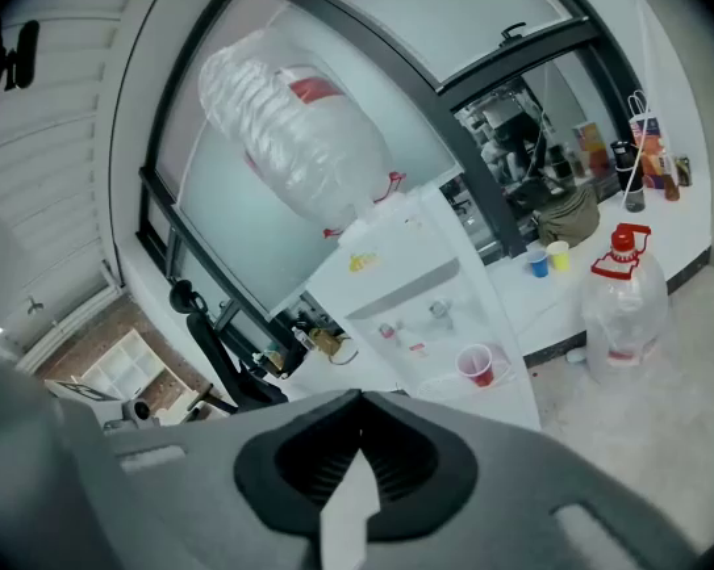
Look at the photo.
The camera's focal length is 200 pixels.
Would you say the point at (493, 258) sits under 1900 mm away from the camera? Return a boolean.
true
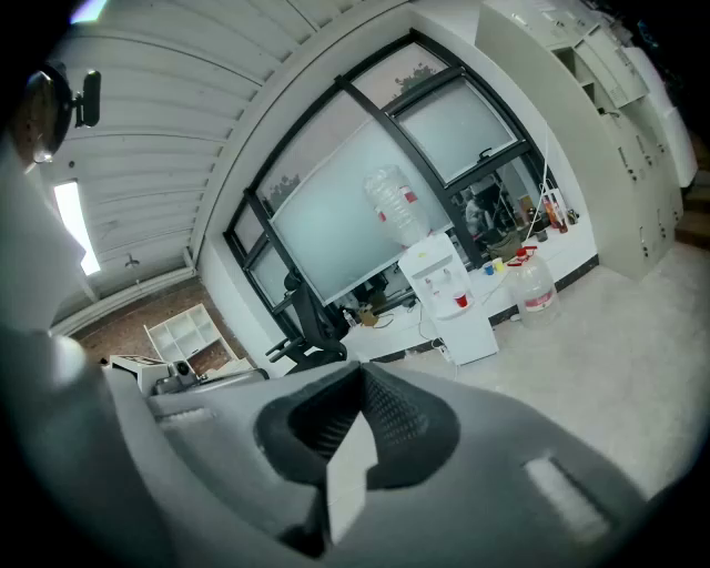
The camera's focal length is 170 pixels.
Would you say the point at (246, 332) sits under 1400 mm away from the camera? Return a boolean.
false
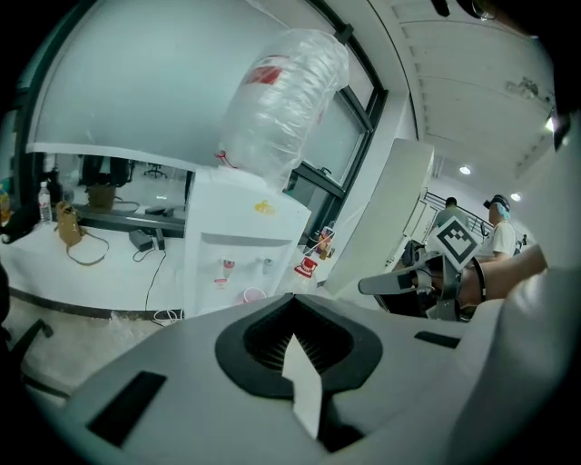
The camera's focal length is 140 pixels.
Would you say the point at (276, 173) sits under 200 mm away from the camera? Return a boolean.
false
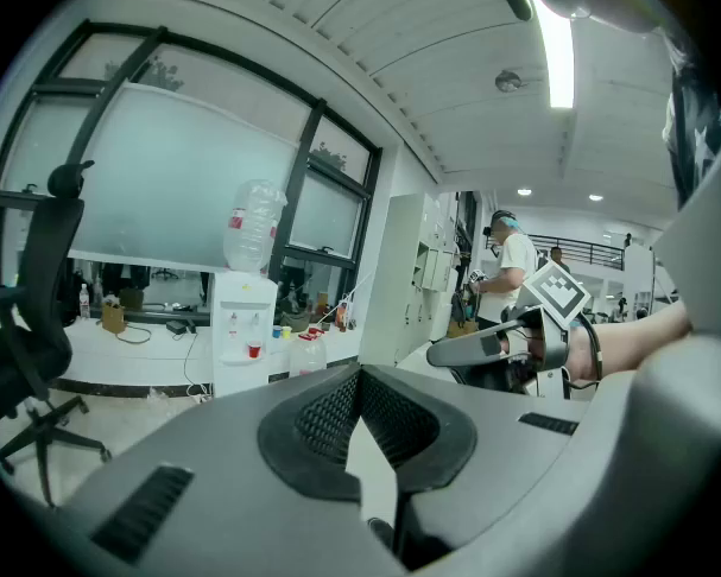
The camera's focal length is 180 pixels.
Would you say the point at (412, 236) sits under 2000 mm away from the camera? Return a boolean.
true
